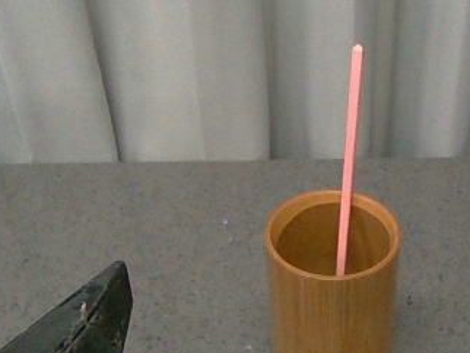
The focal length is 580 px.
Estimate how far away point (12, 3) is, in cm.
53.7
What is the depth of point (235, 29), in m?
0.572
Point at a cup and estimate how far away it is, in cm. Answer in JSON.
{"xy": [333, 321], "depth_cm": 32.5}
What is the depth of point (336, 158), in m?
0.664
